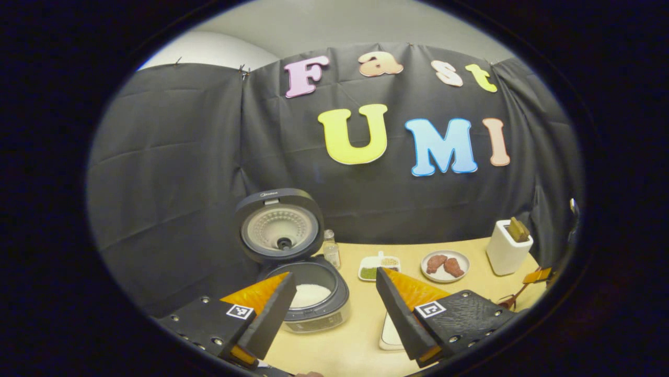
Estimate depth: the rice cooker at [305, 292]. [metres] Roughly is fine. 0.44 meters
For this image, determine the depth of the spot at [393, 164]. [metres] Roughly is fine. 0.74 meters
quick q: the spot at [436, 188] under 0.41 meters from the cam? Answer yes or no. No
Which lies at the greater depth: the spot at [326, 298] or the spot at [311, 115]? The spot at [311, 115]
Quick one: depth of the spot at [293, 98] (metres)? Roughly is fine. 0.76 meters
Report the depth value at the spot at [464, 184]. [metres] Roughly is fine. 0.68 meters
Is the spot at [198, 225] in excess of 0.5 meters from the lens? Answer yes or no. Yes
